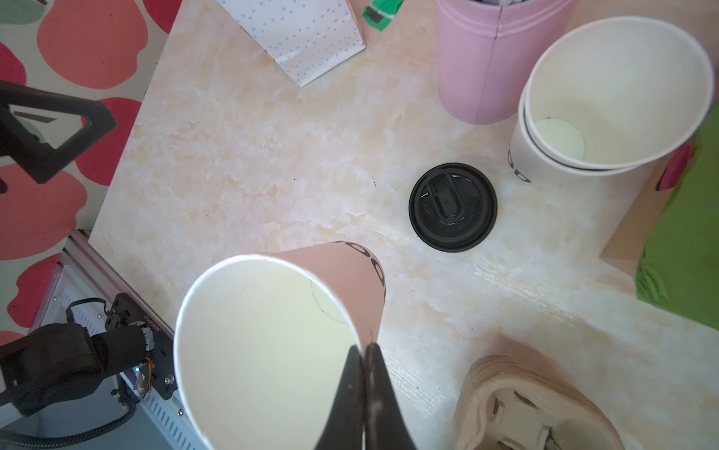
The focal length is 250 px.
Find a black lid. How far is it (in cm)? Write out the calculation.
Pixel: (453, 199)
Opposite edges: (409, 207), (497, 207)
Apparent size = 497 - 409 = 88 px
Physical size ~ 8.7 cm
Depth = focal length * physical size / apparent size = 250 * 8.7 / 88 = 24.7 cm
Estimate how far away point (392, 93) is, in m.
0.333
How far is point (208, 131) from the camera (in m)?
0.435
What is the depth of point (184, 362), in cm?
10.7
